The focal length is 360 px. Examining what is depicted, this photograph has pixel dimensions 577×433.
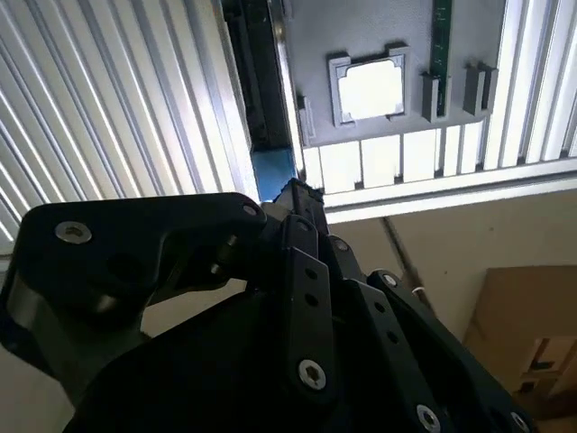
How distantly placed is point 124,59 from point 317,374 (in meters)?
0.313

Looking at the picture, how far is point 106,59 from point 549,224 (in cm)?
156.0

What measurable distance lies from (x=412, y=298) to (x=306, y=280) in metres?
0.041

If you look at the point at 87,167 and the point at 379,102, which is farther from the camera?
the point at 87,167

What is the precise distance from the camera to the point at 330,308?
0.268ft

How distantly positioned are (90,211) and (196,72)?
25.6 centimetres

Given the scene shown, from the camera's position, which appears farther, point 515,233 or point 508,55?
point 515,233

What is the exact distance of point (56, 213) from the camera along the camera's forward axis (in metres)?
0.072

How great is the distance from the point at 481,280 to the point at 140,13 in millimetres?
1585

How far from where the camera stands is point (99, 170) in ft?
1.136

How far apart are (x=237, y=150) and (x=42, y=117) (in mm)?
177

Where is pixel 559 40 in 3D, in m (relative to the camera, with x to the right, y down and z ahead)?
(0.220, -0.146, 0.288)

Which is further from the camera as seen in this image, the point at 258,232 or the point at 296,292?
the point at 258,232

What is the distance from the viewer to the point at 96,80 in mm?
301

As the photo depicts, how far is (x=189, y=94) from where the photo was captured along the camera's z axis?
309mm

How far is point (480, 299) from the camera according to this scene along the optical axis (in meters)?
1.556

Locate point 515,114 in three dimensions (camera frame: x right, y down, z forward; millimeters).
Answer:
(205, -95, 319)

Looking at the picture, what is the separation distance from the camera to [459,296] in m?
1.533

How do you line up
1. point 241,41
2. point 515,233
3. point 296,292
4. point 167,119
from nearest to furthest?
point 296,292 < point 241,41 < point 167,119 < point 515,233

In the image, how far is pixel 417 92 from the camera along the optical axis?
0.299 meters

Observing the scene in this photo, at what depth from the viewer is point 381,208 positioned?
1.213 feet

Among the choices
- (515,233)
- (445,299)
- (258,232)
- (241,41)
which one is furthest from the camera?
(445,299)

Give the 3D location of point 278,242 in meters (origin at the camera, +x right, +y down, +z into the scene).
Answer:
(-0.003, 0.007, 0.106)
